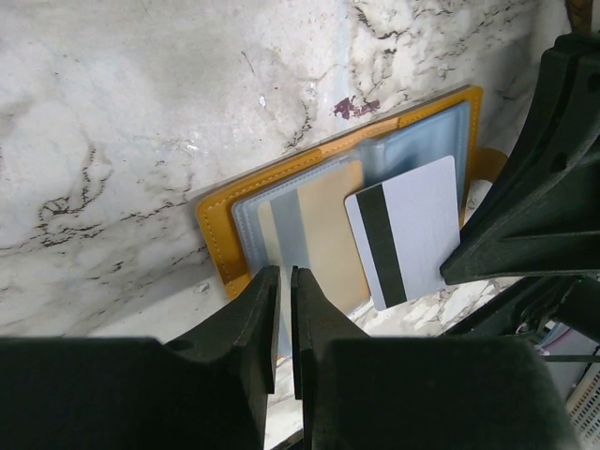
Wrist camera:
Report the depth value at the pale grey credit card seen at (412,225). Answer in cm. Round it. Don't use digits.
nineteen centimetres
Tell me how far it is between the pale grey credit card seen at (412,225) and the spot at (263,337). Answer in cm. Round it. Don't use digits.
eleven centimetres
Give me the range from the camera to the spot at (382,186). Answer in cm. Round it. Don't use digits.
seventeen centimetres
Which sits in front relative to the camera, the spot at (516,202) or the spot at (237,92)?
the spot at (237,92)
